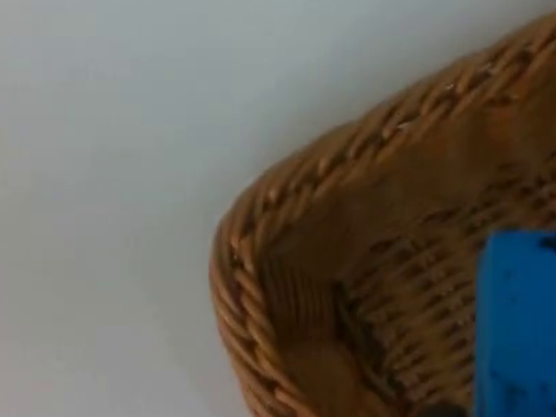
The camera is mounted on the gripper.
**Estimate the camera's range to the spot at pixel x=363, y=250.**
Maybe 10.6 inches.

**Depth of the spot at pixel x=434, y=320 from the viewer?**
10.7 inches or so.

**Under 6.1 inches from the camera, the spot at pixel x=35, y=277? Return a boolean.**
false

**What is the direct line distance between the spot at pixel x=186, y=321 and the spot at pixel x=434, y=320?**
Close to 3.2 inches.

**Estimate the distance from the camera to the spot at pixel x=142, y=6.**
Approximately 11.8 inches.

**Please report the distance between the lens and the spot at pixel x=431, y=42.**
I'd estimate 11.6 inches.

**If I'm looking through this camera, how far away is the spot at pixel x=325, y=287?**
About 10.4 inches from the camera.

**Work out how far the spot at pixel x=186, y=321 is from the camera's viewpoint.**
About 11.1 inches from the camera.

